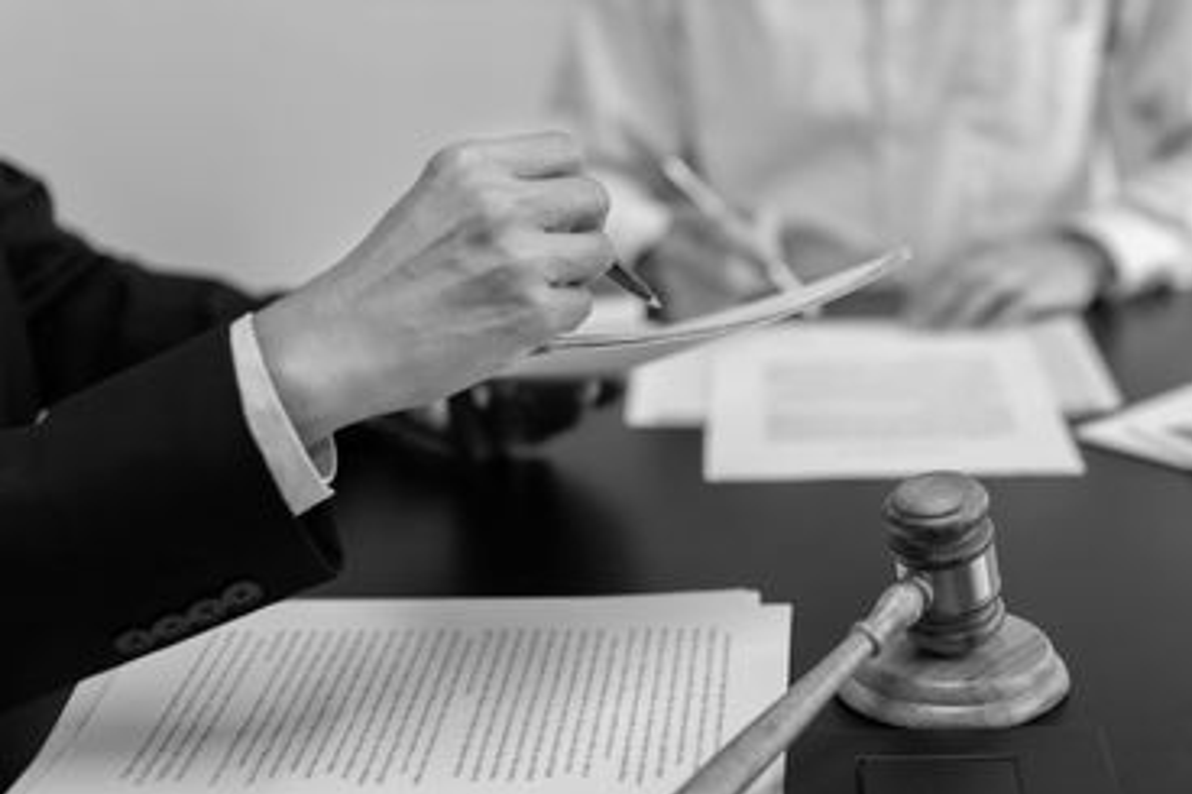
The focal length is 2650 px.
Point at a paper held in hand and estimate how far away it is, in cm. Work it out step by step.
Location: (694, 332)
Edges: (506, 374), (908, 257)
Apparent size = sqrt((908 - 506)^2 + (374 - 257)^2) = 419 px
Real size: about 19.0 cm
Distance from the camera = focal length * real size / apparent size = 2650 * 19.0 / 419 = 120.2 cm
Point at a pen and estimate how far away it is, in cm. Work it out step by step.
Location: (727, 221)
Edges: (659, 157), (798, 286)
Apparent size = sqrt((798 - 659)^2 + (286 - 157)^2) = 190 px
Real size: about 12.3 cm
Distance from the camera = focal length * real size / apparent size = 2650 * 12.3 / 190 = 171.6 cm
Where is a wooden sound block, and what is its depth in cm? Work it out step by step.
Location: (963, 682)
Edges: (840, 695), (1067, 669)
Apparent size = sqrt((1067 - 840)^2 + (695 - 669)^2) = 228 px
Real size: about 9.8 cm
Distance from the camera = focal length * real size / apparent size = 2650 * 9.8 / 228 = 113.9 cm
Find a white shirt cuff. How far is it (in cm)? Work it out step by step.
Location: (276, 429)
Edges: (231, 325), (315, 503)
Apparent size = sqrt((315 - 231)^2 + (503 - 325)^2) = 197 px
Real size: about 8.3 cm
Distance from the camera = focal length * real size / apparent size = 2650 * 8.3 / 197 = 111.6 cm
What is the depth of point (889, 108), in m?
1.987
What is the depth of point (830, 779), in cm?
108.9
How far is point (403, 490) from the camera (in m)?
1.405
